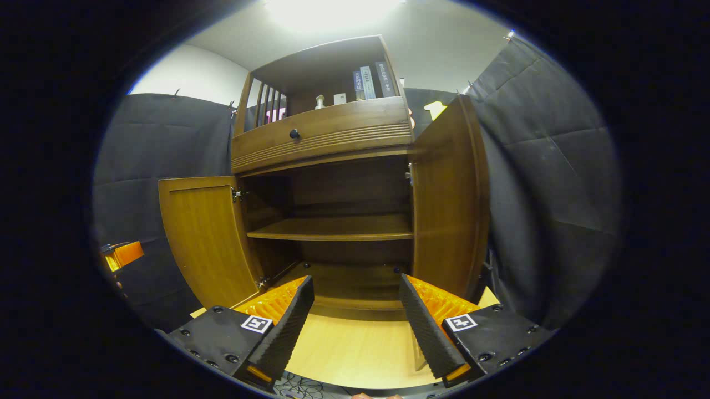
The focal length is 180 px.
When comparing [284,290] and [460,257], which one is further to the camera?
[460,257]

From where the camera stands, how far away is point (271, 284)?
0.611 m

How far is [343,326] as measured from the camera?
471 mm

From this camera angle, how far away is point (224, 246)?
43.7 cm

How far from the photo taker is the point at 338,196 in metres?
0.804

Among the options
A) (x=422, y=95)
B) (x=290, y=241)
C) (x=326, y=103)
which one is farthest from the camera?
(x=422, y=95)

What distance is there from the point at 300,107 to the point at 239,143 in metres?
0.488

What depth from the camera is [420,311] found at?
8.3 centimetres

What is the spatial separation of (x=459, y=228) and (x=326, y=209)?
2.352 feet

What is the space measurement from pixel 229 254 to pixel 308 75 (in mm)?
915

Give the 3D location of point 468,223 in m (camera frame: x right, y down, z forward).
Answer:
(0.092, 0.018, 0.125)

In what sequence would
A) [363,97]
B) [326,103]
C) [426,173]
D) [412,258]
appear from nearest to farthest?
1. [426,173]
2. [412,258]
3. [363,97]
4. [326,103]

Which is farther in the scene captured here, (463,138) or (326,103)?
(326,103)

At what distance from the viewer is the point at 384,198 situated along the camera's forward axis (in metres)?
0.774

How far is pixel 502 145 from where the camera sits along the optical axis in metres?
0.695

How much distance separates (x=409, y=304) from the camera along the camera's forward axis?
0.105 meters

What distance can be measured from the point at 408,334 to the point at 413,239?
37.9cm

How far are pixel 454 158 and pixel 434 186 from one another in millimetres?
84

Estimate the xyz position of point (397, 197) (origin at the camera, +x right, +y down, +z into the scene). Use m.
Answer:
(0.180, -0.035, 0.762)

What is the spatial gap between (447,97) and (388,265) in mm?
1425

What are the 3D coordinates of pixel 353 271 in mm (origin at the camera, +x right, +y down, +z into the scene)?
(-13, 347, 753)

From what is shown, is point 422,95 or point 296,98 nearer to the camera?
point 296,98

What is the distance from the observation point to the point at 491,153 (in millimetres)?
816
